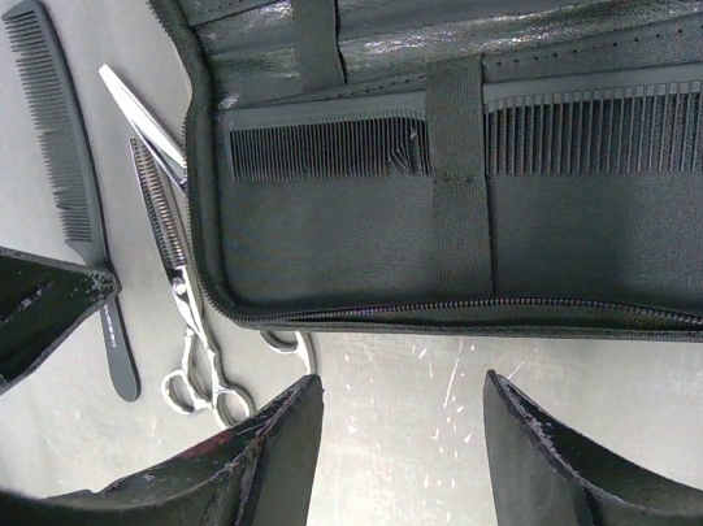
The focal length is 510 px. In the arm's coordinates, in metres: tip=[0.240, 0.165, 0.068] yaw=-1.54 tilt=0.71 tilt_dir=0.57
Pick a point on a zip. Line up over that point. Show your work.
Zip: pixel (195, 233)
Going straight down, the gripper lands at: (464, 330)
Error right in the picture ≈ -0.108 m
Error up in the picture ≈ 0.035 m
Picture right, in the arm's axes = (cos(yaw), sin(yaw)) = (cos(-1.54), sin(-1.54)) = (0.031, -1.000)
Picture up, in the arm's axes = (-sin(yaw), cos(yaw)) = (1.000, 0.031)
Move = error right × picture right + error up × picture up = -0.108 × (0.031, -1.000) + 0.035 × (1.000, 0.031) = (0.032, 0.109) m
Target = tip + move = (0.240, 0.165) + (0.032, 0.109) = (0.272, 0.274) m
Distance to move = √(0.032² + 0.109²) = 0.114 m
Lined up to begin with (within 0.02 m)? 0.114 ≥ 0.02, so no
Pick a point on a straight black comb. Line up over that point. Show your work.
Straight black comb: pixel (42, 64)
Going straight down, the gripper lands at: (464, 330)
Error right in the picture ≈ -0.215 m
Error up in the picture ≈ 0.109 m
Picture right, in the arm's axes = (cos(yaw), sin(yaw)) = (cos(-1.54), sin(-1.54)) = (0.031, -1.000)
Picture up, in the arm's axes = (-sin(yaw), cos(yaw)) = (1.000, 0.031)
Move = error right × picture right + error up × picture up = -0.215 × (0.031, -1.000) + 0.109 × (1.000, 0.031) = (0.102, 0.218) m
Target = tip + move = (0.240, 0.165) + (0.102, 0.218) = (0.342, 0.383) m
Distance to move = √(0.102² + 0.218²) = 0.241 m
Lined up to begin with (within 0.02 m)? 0.241 ≥ 0.02, so no
